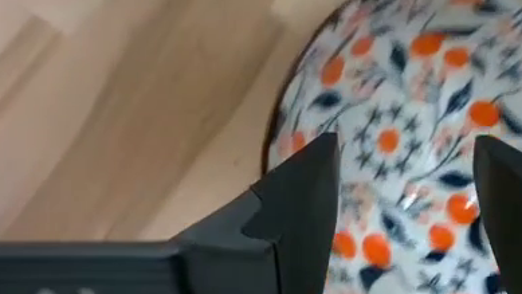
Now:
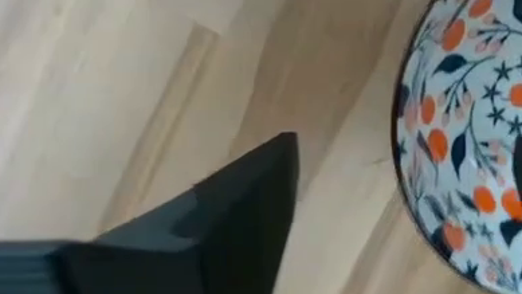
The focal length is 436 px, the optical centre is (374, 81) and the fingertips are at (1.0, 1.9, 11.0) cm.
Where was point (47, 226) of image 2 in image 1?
out of view
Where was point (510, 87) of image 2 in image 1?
[380, 132]
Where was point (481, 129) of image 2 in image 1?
[347, 171]
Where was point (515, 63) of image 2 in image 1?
[387, 109]
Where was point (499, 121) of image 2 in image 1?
[366, 165]
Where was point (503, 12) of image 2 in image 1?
[381, 57]
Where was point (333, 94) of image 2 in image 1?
[194, 122]
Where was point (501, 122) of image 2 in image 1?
[368, 166]
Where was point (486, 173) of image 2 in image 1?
[349, 217]
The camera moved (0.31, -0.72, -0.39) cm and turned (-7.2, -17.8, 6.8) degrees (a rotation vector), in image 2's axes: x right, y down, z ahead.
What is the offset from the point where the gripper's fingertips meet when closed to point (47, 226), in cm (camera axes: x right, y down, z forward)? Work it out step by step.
Match in image 1: out of view, so can't triangulate
Depth by eye ~ 17.0 cm
Right of the camera ~ -12.9 cm
Down from the camera ~ 5.7 cm
From the fingertips = (right, down, depth) - fingertips = (-12.9, 5.7, 17.0) - (1.0, 1.9, 11.0) = (-13.9, 3.8, 6.0) cm
Between the fingers? no
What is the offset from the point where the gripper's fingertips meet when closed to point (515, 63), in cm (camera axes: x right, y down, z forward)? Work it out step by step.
Match in image 1: (387, 109)
Lens distortion: small
Without the rotation = (387, 109) rotated by (7.2, 17.8, -6.8) degrees = (528, 44)
Disparity in y = 44 - 63 = -19 px
Pixels from centre = 44 - 81 = -37 px
Depth = (focal length * move down - pixels from centre * move ahead) / disparity = (436 * (-0.72) - (-37) * (-0.39)) / (-19) = (-313.92 - 14.43) / (-19) = -328.35 / (-19) = 17.3 cm
Right of the camera = (x - centre x) * depth / focal length = (515 - 374) * 17.3 / 436 = 5.6 cm
Down from the camera = (y - centre y) * depth / focal length = (63 - 81) * 17.3 / 436 = -0.7 cm
From the fingertips = (right, down, depth) - fingertips = (5.6, -0.7, 17.3) - (1.0, 1.9, 11.0) = (4.6, -2.6, 6.3) cm
Between the fingers? no
